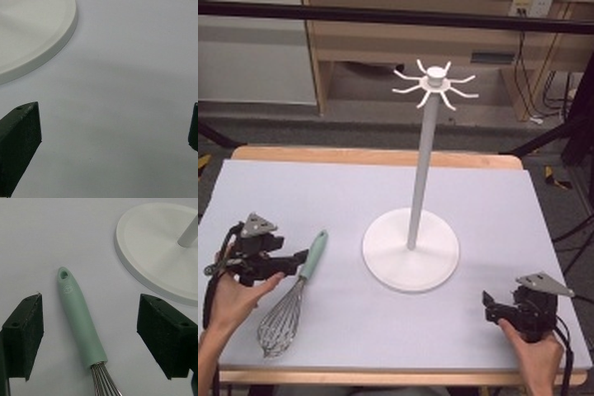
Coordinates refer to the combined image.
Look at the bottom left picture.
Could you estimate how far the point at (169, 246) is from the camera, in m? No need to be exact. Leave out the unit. 0.29
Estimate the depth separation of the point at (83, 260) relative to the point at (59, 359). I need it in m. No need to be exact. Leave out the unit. 0.08
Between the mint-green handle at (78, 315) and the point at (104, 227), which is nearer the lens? mint-green handle at (78, 315)
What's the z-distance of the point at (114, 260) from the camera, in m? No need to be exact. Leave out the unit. 0.27
